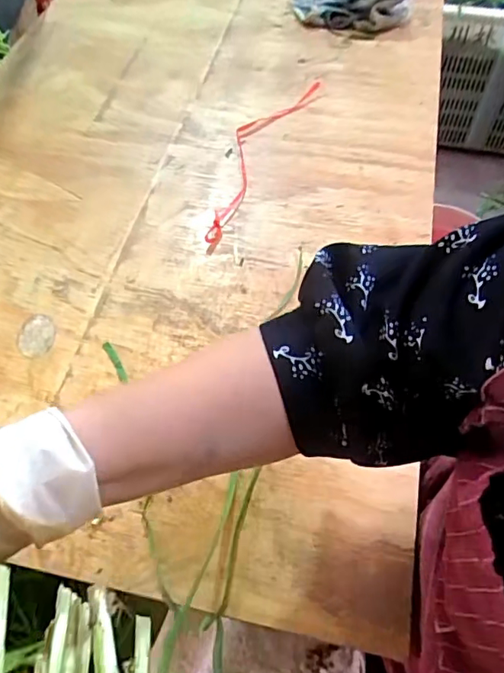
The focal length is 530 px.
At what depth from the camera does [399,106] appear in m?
0.705

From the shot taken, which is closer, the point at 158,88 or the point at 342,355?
the point at 342,355

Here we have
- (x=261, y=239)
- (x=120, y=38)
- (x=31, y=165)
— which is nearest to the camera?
(x=261, y=239)

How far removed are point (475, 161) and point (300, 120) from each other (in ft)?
3.261

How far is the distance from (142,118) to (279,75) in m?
0.219

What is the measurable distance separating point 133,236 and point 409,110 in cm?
40.9

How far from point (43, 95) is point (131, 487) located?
63.7 cm

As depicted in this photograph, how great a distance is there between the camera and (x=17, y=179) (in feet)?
2.031

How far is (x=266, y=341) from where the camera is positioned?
0.966 ft

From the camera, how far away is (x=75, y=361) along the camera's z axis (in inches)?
18.97

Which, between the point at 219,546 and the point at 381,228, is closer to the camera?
the point at 219,546

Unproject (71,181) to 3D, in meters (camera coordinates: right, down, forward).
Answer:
(-0.209, -0.180, 0.617)

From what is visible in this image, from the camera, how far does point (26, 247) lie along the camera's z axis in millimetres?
558

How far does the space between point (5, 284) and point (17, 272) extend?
0.018 metres

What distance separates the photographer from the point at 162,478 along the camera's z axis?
0.880ft

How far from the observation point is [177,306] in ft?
1.685

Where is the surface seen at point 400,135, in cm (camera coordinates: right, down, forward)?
(18.6, -25.2, 66.8)

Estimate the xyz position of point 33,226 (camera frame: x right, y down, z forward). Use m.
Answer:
(-0.236, -0.119, 0.575)

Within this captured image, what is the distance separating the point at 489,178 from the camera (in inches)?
57.23

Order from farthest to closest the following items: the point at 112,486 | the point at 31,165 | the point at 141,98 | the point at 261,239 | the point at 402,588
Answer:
the point at 141,98 > the point at 31,165 > the point at 261,239 > the point at 402,588 > the point at 112,486

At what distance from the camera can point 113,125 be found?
0.670 m

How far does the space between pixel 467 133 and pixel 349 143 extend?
99.9 cm

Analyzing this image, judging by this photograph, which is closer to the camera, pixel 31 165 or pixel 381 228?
pixel 381 228
